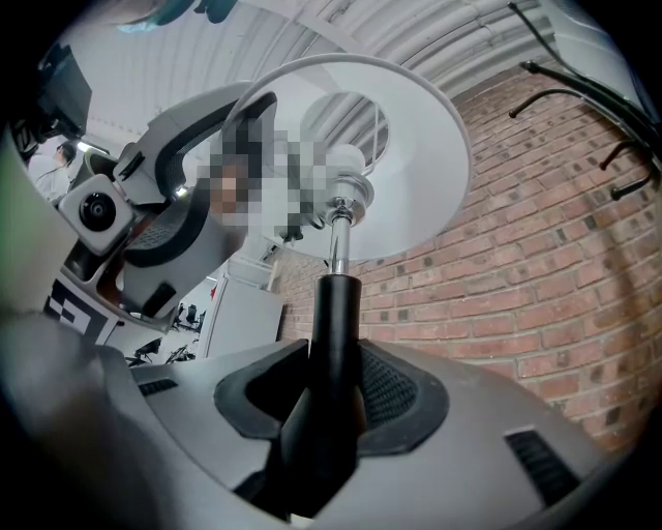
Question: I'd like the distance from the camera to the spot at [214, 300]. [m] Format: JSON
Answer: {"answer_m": 0.997}

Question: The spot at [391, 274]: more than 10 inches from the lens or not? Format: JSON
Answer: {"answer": true}

